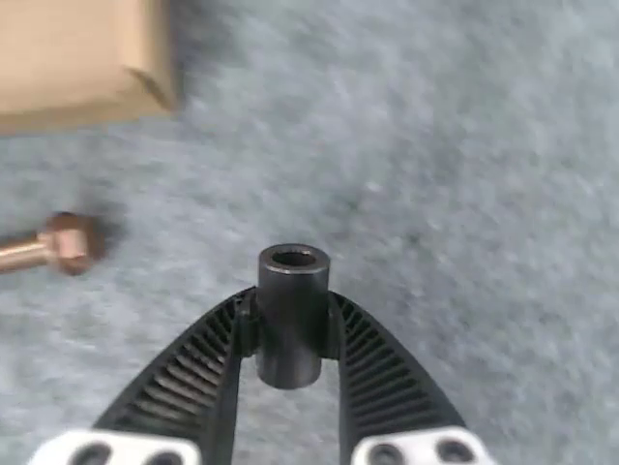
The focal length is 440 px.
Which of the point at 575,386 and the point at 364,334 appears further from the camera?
the point at 575,386

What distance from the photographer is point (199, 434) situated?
0.260ft

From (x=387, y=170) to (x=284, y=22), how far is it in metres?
0.059

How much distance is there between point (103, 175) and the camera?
0.144 meters

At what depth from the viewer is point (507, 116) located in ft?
0.485

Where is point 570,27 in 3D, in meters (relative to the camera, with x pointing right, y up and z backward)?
(0.089, 0.068, -0.148)

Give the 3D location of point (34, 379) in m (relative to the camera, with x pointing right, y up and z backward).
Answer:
(-0.089, -0.049, -0.144)

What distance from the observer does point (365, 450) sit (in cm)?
7.3

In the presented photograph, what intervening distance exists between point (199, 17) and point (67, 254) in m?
0.086

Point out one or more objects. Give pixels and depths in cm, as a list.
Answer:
- upright sleeve [291, 334]: 11.7 cm

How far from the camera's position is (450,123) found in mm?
147

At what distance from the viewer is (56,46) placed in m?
0.139

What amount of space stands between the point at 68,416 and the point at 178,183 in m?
0.085

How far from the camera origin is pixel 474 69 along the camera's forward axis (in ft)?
0.482

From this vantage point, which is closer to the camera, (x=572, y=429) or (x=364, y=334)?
(x=364, y=334)

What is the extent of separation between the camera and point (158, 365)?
94 mm

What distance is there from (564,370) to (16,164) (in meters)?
0.195
